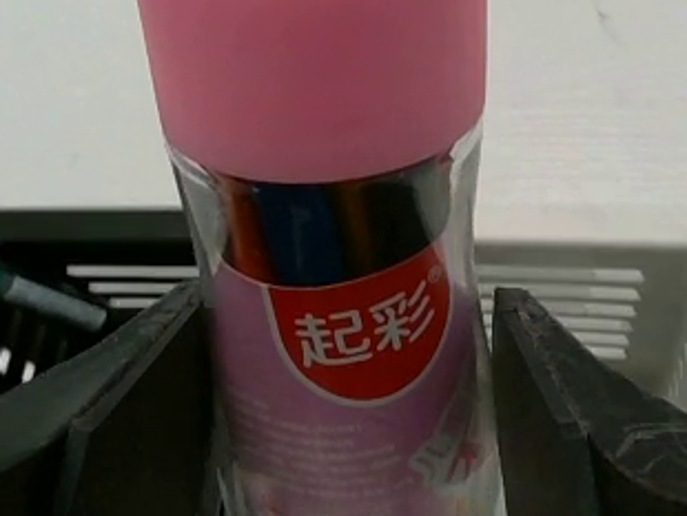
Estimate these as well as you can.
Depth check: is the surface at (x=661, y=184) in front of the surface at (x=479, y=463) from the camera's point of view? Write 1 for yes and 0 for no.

0

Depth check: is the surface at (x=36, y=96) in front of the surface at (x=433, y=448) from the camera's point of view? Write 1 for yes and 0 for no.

0

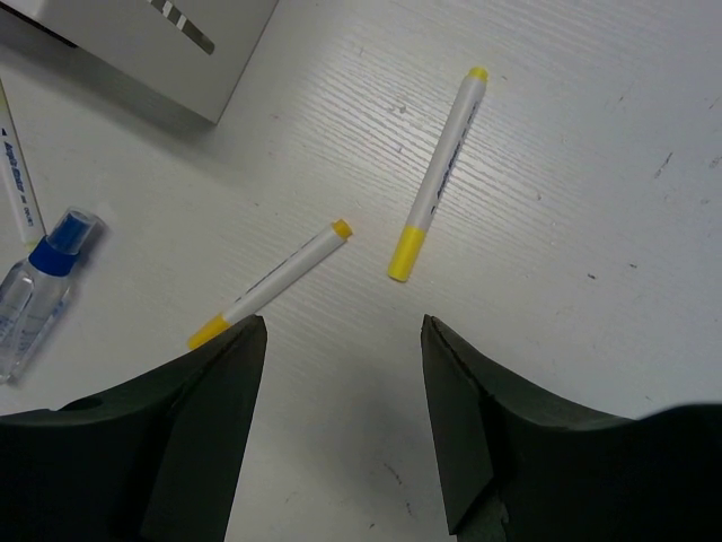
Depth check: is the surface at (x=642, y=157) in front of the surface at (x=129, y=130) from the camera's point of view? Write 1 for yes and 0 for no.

1

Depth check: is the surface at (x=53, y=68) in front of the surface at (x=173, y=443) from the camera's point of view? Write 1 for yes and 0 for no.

0

